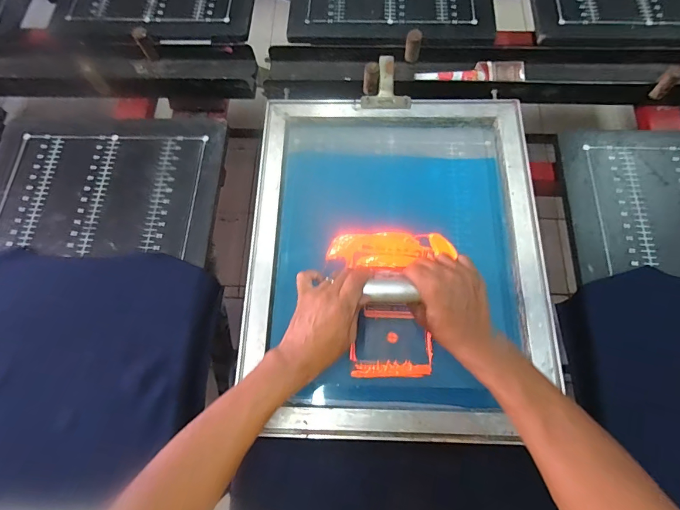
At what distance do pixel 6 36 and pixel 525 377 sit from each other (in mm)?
1088

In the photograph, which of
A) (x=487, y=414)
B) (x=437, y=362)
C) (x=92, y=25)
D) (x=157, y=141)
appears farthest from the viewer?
(x=92, y=25)

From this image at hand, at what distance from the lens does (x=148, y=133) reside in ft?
2.194

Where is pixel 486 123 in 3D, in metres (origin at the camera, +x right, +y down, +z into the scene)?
(0.241, -0.217, 0.636)

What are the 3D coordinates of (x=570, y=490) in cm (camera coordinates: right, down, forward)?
(19.7, 20.1, 33.0)

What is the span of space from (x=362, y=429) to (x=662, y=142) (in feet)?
2.164

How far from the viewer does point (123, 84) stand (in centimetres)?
68.9

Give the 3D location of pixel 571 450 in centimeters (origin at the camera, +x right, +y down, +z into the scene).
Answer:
(20.0, 16.9, 33.3)

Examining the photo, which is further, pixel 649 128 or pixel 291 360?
pixel 649 128

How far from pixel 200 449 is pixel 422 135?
54.2 cm

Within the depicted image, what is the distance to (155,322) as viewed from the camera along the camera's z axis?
55.1cm

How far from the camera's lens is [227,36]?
0.731 m

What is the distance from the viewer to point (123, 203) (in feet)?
2.061

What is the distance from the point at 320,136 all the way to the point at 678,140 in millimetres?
586

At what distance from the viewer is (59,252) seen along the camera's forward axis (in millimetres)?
598

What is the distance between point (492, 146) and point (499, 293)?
247 mm

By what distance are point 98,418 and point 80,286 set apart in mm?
192

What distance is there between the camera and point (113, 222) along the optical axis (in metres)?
0.615

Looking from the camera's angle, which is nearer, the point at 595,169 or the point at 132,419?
the point at 132,419

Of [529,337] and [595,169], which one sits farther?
[595,169]

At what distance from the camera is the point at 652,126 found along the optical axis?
66.0 cm

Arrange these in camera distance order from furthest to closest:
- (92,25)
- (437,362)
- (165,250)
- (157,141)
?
(92,25) > (157,141) > (165,250) > (437,362)

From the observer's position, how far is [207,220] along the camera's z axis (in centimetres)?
60.8
